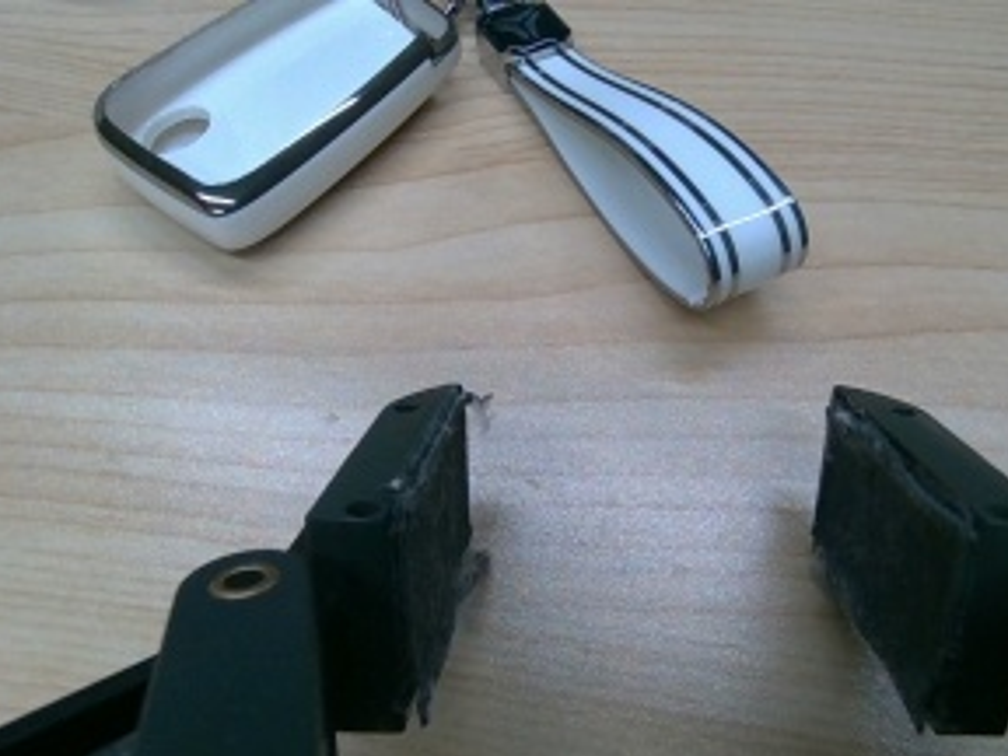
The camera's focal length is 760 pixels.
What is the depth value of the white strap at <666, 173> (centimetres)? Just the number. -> 11.8
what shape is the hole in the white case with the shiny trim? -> the hole is a rounded oval.
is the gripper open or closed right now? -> it's open
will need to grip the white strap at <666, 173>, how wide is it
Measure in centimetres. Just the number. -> 2.4
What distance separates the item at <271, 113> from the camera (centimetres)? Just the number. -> 13.2
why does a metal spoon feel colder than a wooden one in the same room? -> metal carries heat away from your hand faster than wood does.
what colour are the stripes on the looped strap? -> the stripes on the strap are dark, close to black.
